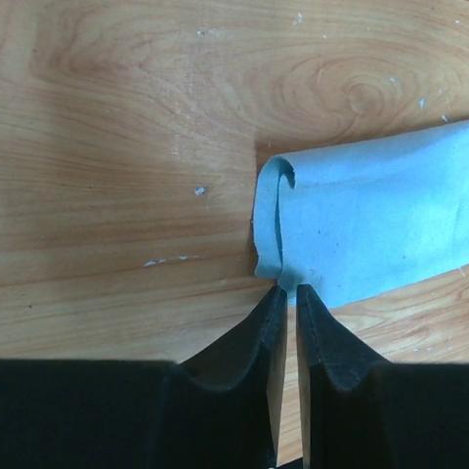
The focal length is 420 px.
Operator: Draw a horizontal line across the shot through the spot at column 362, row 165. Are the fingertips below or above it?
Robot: In the shot, the fingertips are below the spot at column 362, row 165.
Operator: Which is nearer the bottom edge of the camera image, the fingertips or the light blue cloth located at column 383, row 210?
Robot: The fingertips are nearer the bottom of the camera image than the light blue cloth located at column 383, row 210.
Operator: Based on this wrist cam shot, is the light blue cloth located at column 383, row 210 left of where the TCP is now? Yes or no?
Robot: no
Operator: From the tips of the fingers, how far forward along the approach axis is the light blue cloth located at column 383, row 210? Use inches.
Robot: Estimated 1.1 inches.
